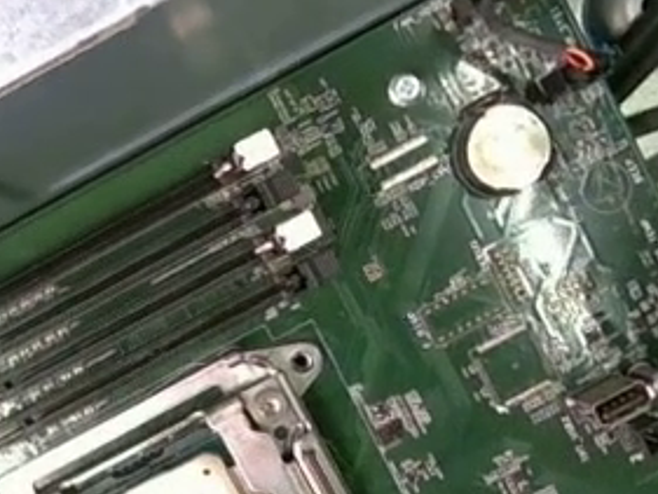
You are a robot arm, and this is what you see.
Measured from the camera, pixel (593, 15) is 0.255m away.
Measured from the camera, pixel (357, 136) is 0.230m away.
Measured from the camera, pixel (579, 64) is 0.218m away.
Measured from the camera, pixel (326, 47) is 0.224m away.
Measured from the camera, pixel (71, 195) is 0.219m away.
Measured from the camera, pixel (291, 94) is 0.228m away.
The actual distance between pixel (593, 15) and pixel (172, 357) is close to 0.139m.
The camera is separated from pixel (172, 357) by 0.221m.
